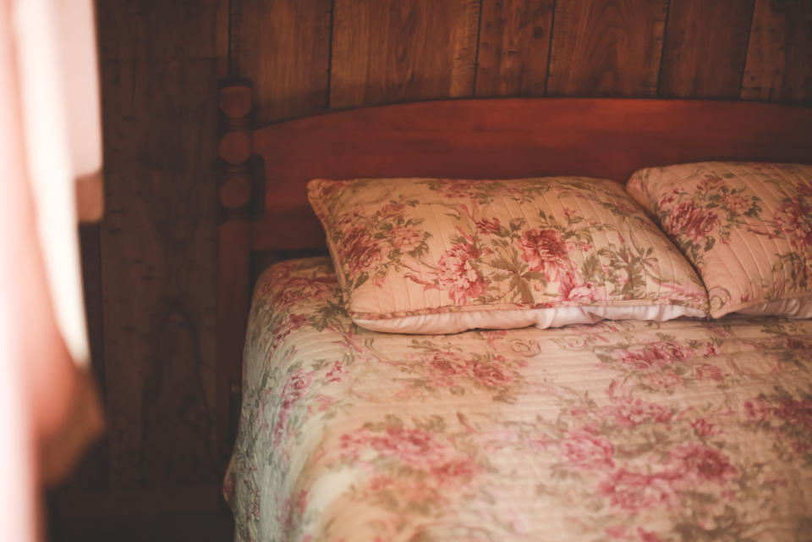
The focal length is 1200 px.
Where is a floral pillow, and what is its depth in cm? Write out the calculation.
Pixel: (497, 255)
Endpoints: (328, 241), (694, 272)
Apparent size = √((694 - 328)² + (272 - 241)²) = 367 px
True size ≈ 67.5 cm
Depth = focal length · true size / apparent size = 1200 · 67.5 / 367 = 220.7 cm
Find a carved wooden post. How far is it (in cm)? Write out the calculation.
Pixel: (232, 252)
Endpoints: (227, 458), (237, 85)
Apparent size = √((237 - 227)² + (458 - 85)²) = 373 px
True size ≈ 75.2 cm
Depth = focal length · true size / apparent size = 1200 · 75.2 / 373 = 241.9 cm
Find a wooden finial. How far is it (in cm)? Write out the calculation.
Pixel: (236, 147)
Endpoints: (234, 85), (238, 213)
Apparent size = √((238 - 234)² + (213 - 85)²) = 128 px
True size ≈ 25.1 cm
Depth = focal length · true size / apparent size = 1200 · 25.1 / 128 = 235.3 cm
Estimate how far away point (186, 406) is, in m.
2.58
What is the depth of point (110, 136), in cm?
238.0
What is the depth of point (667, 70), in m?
2.60
